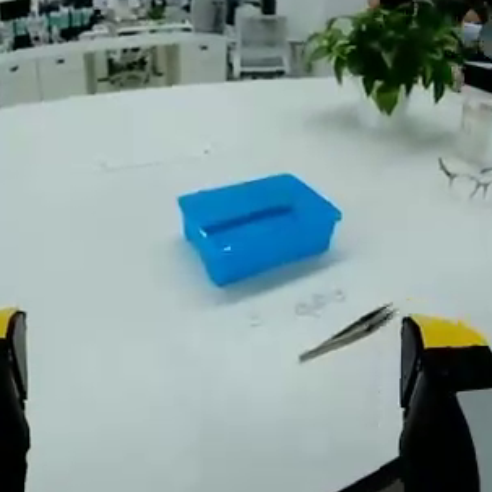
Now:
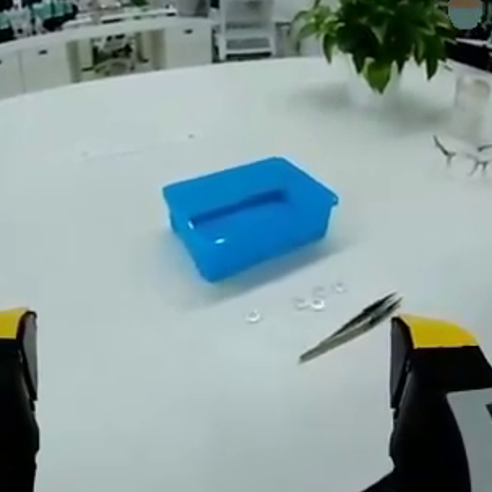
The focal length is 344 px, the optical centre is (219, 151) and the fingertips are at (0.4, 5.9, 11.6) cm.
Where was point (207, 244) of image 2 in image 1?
[217, 252]
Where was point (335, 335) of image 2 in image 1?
[333, 339]
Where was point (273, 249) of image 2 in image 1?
[279, 258]
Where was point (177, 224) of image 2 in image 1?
[190, 233]
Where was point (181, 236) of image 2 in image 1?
[193, 244]
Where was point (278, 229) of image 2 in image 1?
[284, 241]
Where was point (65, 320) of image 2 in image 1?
[72, 317]
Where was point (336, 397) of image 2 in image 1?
[331, 394]
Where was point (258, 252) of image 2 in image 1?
[265, 261]
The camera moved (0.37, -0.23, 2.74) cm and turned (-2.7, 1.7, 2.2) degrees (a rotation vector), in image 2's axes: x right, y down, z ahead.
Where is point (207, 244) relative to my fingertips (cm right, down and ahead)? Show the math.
Same point in image 1: (217, 252)
Lens distortion: too large to triangulate
Depth ≈ 30.6 cm
Right of the camera ≈ -1.1 cm
Down from the camera ≈ 8.5 cm
Offset = (right, down, depth) − fingertips = (-1.1, 8.5, 30.6) − (0.4, 5.9, 11.6) = (-1.5, 2.6, 19.0) cm
If I closed now, would that point be between the fingertips? no
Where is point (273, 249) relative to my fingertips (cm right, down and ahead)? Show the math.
Same point in image 1: (279, 258)
Lens distortion: too large to triangulate
Depth ≈ 34.9 cm
Right of the camera ≈ 5.7 cm
Down from the camera ≈ 10.3 cm
Offset = (right, down, depth) − fingertips = (5.7, 10.3, 34.9) − (0.4, 5.9, 11.6) = (5.3, 4.4, 23.3) cm
If I closed now, would that point be between the fingertips? no
